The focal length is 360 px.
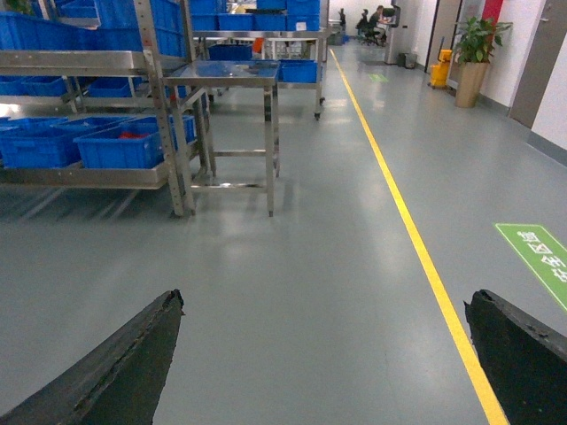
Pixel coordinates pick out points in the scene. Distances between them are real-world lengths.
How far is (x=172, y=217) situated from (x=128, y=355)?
2.139 m

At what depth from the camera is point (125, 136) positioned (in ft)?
6.998

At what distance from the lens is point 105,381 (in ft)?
0.214

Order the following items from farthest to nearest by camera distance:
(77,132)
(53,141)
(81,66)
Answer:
(77,132)
(53,141)
(81,66)

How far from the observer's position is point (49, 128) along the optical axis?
2.165m

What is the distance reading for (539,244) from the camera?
6.161ft

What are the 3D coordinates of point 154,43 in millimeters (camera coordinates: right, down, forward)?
(-610, -807, 1616)

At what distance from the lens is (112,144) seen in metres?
1.755

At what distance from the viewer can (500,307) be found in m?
0.090

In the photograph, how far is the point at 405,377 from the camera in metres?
1.191

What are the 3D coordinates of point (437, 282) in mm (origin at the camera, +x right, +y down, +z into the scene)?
(669, 282, 1600)

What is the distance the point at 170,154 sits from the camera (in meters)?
1.880

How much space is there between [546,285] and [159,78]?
202.7 cm

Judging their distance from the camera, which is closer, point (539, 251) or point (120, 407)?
point (120, 407)

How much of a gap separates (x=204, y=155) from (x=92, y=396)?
2.591 m

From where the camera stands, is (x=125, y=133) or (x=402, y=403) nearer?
(x=402, y=403)

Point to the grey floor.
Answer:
[310,266]

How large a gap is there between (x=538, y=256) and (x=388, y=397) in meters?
1.216
